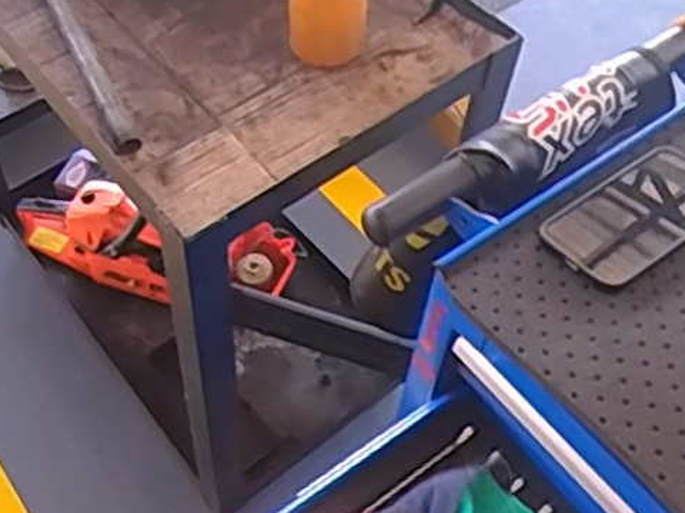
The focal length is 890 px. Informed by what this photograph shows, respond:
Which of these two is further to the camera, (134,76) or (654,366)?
(134,76)

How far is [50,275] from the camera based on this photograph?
1.779 m

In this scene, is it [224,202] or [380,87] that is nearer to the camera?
[224,202]

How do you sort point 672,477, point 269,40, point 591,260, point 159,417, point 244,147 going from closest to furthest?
point 672,477 → point 591,260 → point 244,147 → point 269,40 → point 159,417

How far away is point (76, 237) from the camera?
5.295 ft

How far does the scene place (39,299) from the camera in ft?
5.944

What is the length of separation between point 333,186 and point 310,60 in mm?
702

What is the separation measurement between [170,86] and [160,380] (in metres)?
0.756

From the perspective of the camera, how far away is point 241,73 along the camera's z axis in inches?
39.79

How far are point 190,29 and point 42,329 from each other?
98.4cm

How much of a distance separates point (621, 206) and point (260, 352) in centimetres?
105.0

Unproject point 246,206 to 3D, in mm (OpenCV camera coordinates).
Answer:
(-94, -49, 863)

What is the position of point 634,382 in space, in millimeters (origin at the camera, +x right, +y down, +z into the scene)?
(190, 82, 620)

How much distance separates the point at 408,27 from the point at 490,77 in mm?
116

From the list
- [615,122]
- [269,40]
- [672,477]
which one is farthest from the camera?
[269,40]

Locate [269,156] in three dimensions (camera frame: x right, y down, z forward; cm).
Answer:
(-7.8, -10.6, 93.6)

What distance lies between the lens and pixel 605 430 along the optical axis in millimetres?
595

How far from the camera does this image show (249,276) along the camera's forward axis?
1.721m

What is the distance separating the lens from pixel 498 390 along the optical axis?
29.01 inches

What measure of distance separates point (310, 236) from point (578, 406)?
124.2cm

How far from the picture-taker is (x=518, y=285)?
2.203 ft

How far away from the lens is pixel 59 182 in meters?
1.773

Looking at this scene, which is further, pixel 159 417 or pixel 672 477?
pixel 159 417
